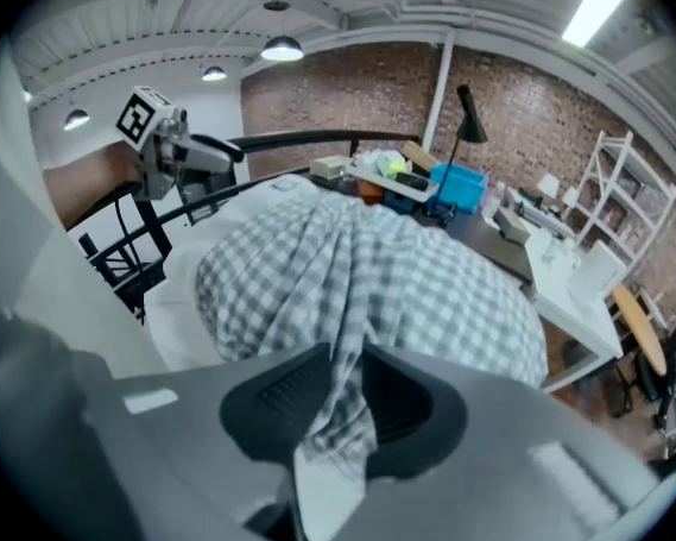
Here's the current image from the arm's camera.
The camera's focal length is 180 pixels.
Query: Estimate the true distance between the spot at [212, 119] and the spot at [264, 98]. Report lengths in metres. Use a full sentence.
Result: The Euclidean distance from the spot at [212, 119] to the spot at [264, 98] measures 1.70 metres.
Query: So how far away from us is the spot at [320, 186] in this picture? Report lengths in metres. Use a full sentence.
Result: From the look of it, the spot at [320, 186] is 0.88 metres from the camera.
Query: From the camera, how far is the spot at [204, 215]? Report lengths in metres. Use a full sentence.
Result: The spot at [204, 215] is at a depth of 4.72 metres.
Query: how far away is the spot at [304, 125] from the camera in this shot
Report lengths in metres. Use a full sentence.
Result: The z-distance from the camera to the spot at [304, 125] is 3.20 metres.
